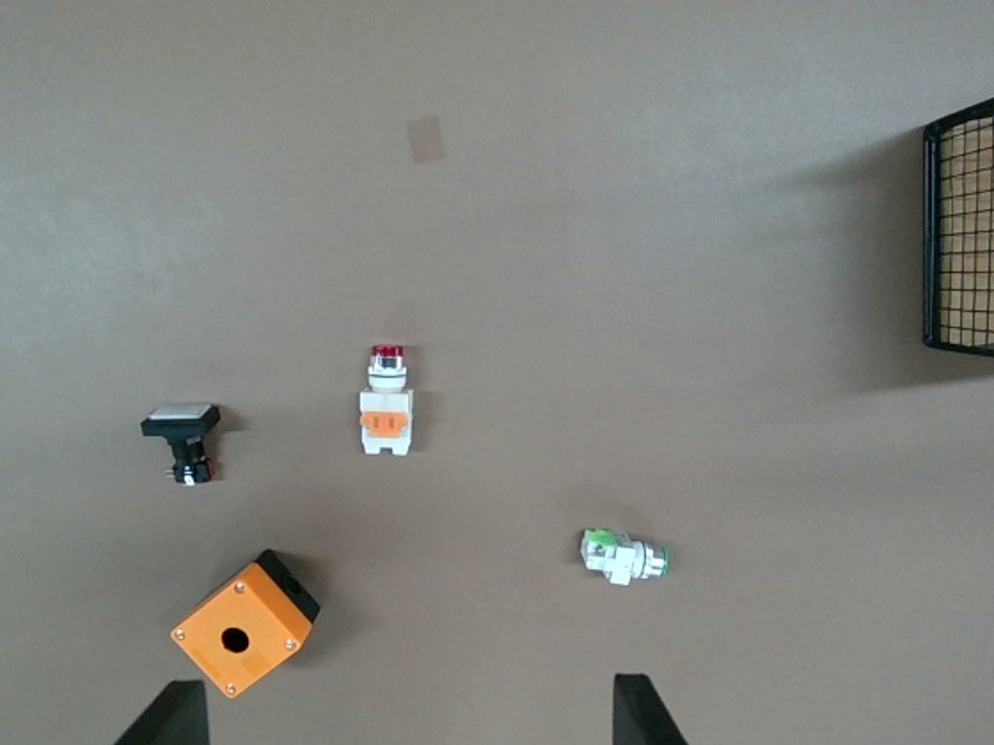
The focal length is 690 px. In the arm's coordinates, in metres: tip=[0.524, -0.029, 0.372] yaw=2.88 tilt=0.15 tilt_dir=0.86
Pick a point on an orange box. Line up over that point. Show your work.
Orange box: pixel (252, 621)
Going straight down, the gripper lands at: (477, 402)
Error right in the picture ≈ -0.169 m
Error up in the picture ≈ -0.154 m
Picture right, in the arm's axes = (cos(yaw), sin(yaw)) = (cos(2.88), sin(2.88)) = (-0.966, 0.259)
Picture up, in the arm's axes = (-sin(yaw), cos(yaw)) = (-0.259, -0.966)
Move = error right × picture right + error up × picture up = -0.169 × (-0.966, 0.259) + (-0.154) × (-0.259, -0.966) = (0.203, 0.105) m
New position = tip + move = (0.524, -0.029) + (0.203, 0.105) = (0.727, 0.076) m
Length of the move = √(0.203² + 0.105²) = 0.229 m
Lined up before the move (within 0.02 m)? 0.229 ≥ 0.02, so no
